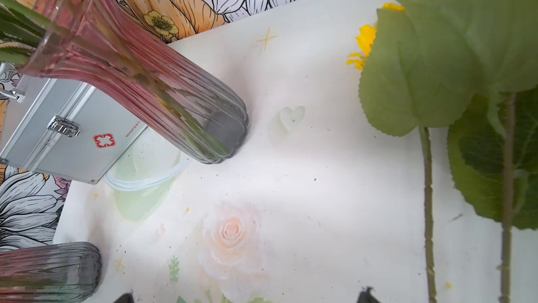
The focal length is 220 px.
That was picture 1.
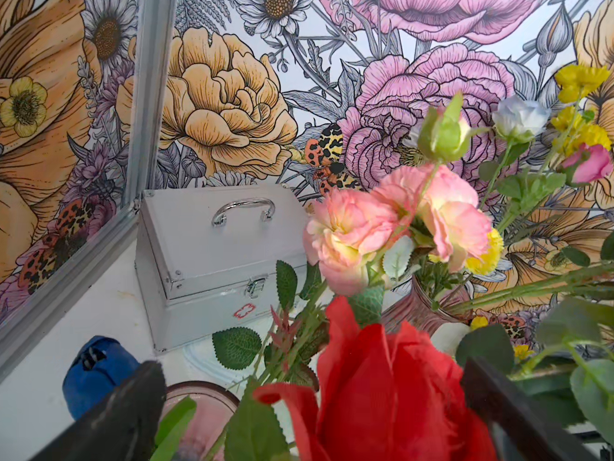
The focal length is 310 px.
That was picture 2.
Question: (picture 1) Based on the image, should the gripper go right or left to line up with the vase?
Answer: Left

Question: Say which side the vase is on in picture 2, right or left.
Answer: Right

